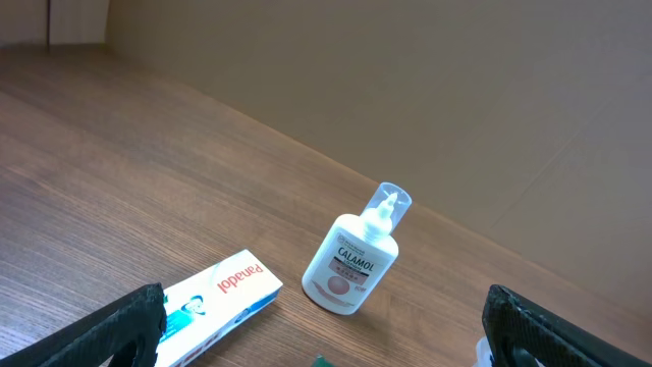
Robot, is the white label at column 351, row 266 under 8.5 cm from your finger tips? Return a boolean.
False
